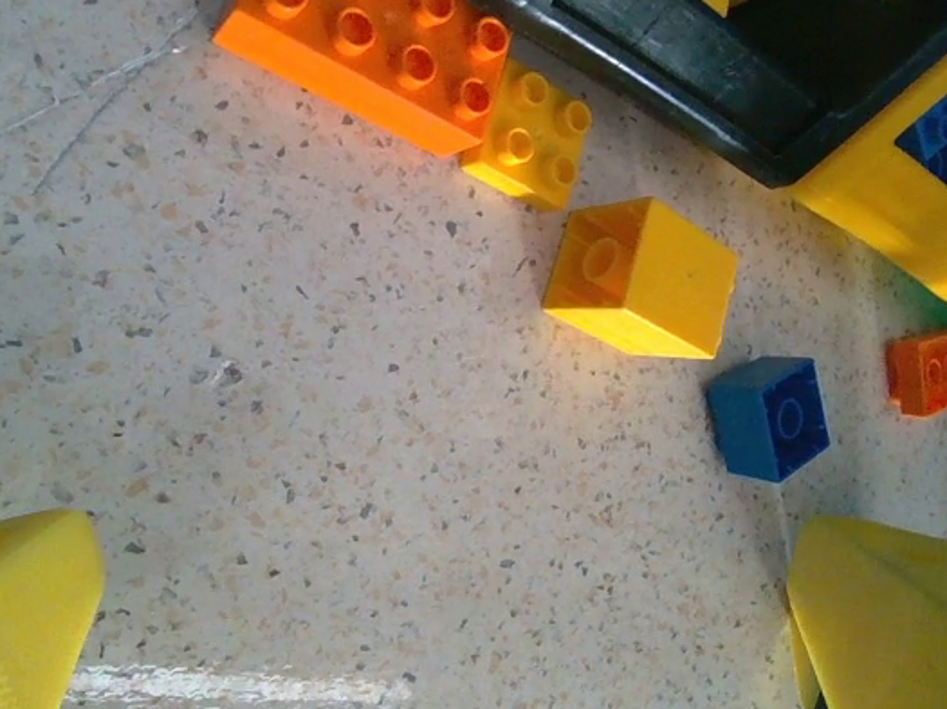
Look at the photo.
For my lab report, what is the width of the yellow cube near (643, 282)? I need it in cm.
4.8 cm
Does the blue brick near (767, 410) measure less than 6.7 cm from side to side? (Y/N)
Y
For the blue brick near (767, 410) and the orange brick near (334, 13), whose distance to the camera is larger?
the blue brick
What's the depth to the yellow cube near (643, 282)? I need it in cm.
17.8 cm
